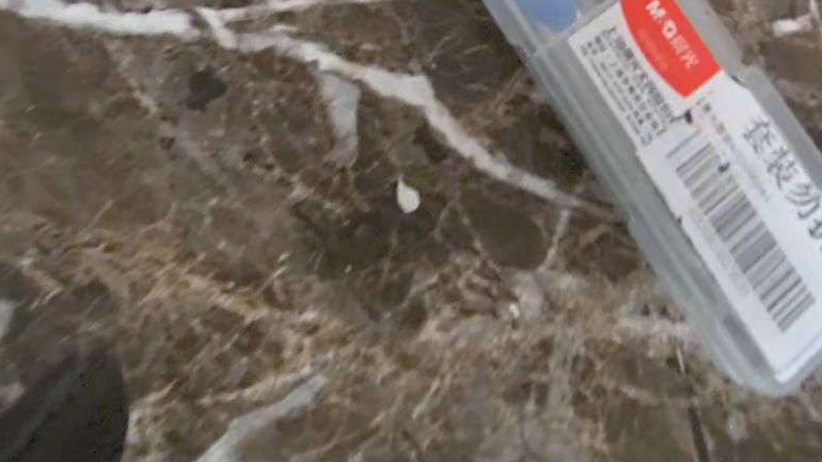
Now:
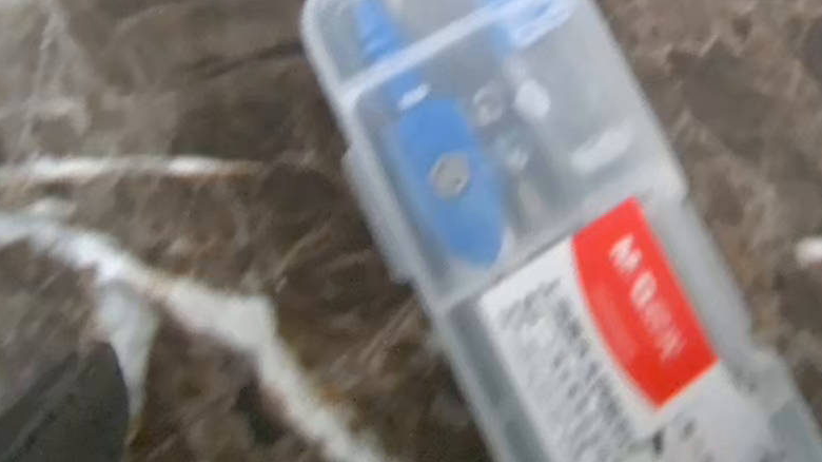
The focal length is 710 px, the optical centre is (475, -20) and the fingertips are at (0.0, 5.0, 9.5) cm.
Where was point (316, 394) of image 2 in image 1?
[465, 130]
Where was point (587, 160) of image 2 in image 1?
out of view
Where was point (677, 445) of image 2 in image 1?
[700, 118]
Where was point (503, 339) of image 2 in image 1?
[584, 60]
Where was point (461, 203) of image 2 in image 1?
out of view
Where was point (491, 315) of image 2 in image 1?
[575, 48]
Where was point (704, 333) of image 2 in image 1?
[711, 53]
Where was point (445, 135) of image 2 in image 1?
out of view
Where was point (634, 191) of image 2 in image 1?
out of view
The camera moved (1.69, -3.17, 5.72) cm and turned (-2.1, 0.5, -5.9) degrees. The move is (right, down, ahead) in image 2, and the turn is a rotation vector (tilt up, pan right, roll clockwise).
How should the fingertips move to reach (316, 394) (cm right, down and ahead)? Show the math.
Same point in image 1: (465, 130)
Lens distortion: small
Corrected for the turn = (465, 130) rotated by (2.1, -0.5, 5.9) degrees = (445, 101)
Shift in y = 101 - 394 = -293 px
Pixels from centre = 101 - (-20) = 121 px
Depth = (focal length * move down - pixels from centre * move ahead) / shift = (710 * (-3.17) - 121 * 5.72) / (-293) = (-2250.7 - 692.12) / (-293) = -2942.82 / (-293) = 10.0 cm
Right of the camera: about -2.2 cm
Down from the camera: about 5.5 cm
Offset = (right, down, depth) - fingertips = (-2.2, 5.5, 10.0) - (0.0, 5.0, 9.5) = (-2.2, 0.5, 0.5) cm
Is that point where the fingertips would close? maybe
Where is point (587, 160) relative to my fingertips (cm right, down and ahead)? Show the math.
Same point in image 1: out of view, so can't triangulate
Estimated depth: about 10.4 cm
Right of the camera = (x - centre x) * depth / focal length = (587 - 475) * 10.4 / 710 = 1.6 cm
Down from the camera = (y - centre y) * depth / focal length = (160 - (-20)) * 10.4 / 710 = 2.6 cm
Offset = (right, down, depth) - fingertips = (1.6, 2.6, 10.4) - (0.0, 5.0, 9.5) = (1.6, -2.4, 0.9) cm
Is that point where the fingertips would close? no
